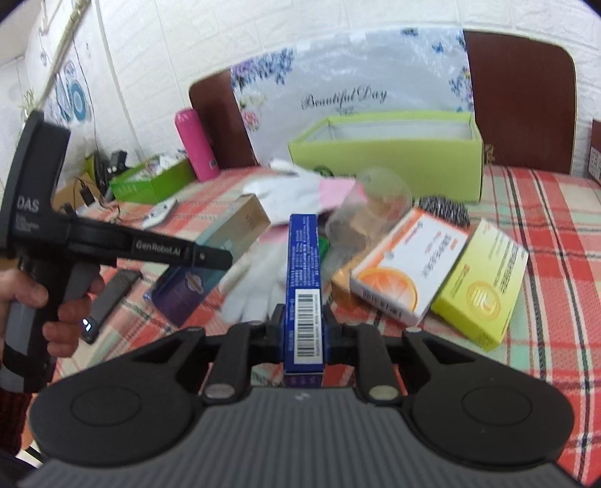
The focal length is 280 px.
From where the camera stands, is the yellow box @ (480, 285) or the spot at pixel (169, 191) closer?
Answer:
Closer: the yellow box @ (480, 285)
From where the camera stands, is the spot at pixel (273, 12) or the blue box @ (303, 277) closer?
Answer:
Closer: the blue box @ (303, 277)
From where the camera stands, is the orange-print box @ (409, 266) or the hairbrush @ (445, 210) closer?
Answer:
Closer: the orange-print box
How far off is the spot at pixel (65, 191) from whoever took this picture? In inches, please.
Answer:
32.6 in.
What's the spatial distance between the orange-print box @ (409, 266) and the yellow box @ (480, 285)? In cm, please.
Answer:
Best guess: 6.5 cm.
